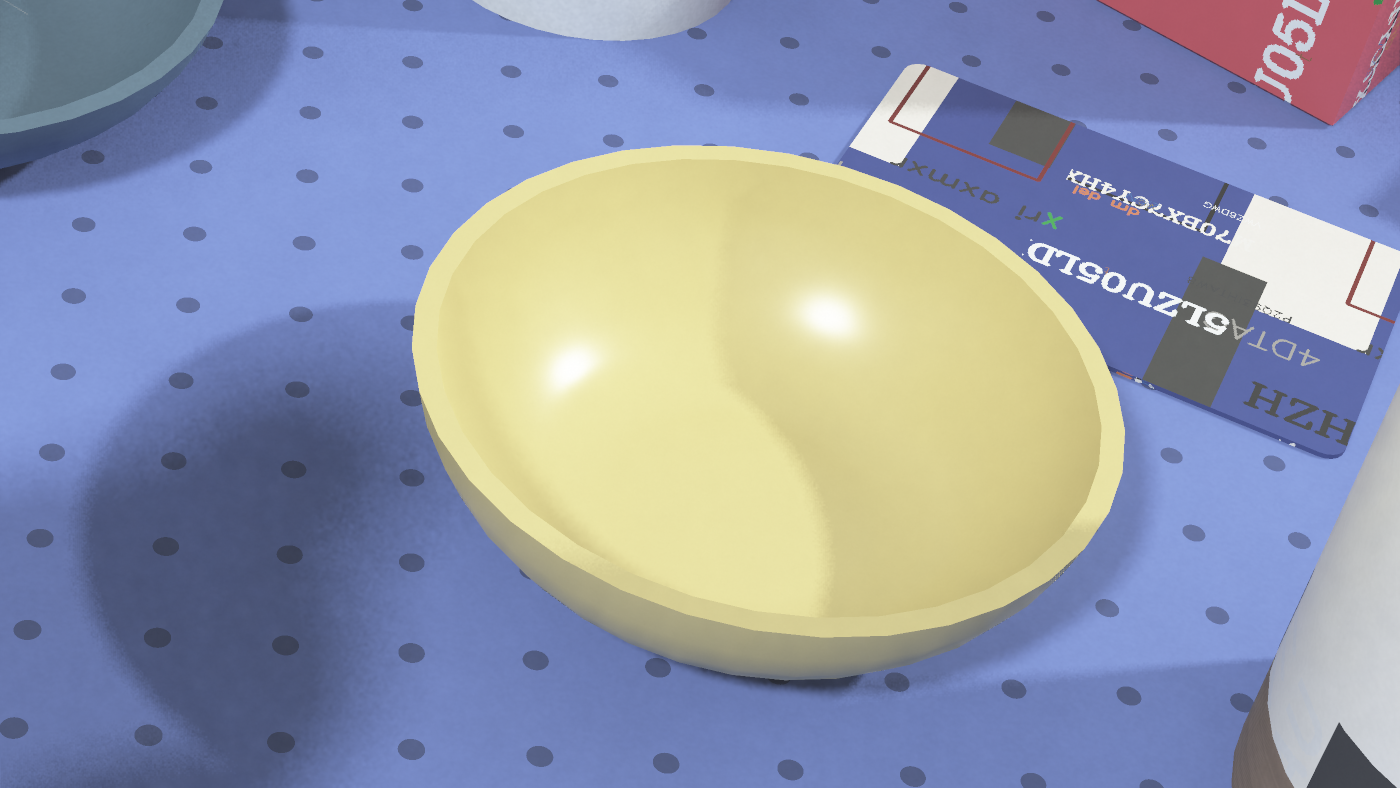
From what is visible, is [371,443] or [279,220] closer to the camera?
[371,443]

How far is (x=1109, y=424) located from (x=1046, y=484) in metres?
0.01

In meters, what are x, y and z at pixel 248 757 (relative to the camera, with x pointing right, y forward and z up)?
(-0.052, 0.320, -0.042)

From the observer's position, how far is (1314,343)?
41.0 cm

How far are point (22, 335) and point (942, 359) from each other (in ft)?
0.40

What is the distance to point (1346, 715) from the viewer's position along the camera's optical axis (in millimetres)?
312

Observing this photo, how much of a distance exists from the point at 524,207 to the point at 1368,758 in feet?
0.42

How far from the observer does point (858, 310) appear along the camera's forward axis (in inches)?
14.89

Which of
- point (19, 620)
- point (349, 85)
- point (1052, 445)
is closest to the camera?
point (19, 620)

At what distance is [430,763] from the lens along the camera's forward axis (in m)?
0.32

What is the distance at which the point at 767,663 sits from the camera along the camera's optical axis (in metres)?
0.32

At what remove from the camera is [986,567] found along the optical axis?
34.9 centimetres

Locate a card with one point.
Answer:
[1155, 257]

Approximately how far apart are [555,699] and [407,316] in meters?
0.07

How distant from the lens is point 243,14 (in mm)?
426

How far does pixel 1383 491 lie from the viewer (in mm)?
304

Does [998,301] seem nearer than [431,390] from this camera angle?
No

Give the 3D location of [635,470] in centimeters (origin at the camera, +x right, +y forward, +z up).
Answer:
(-0.8, 36.1, -1.0)
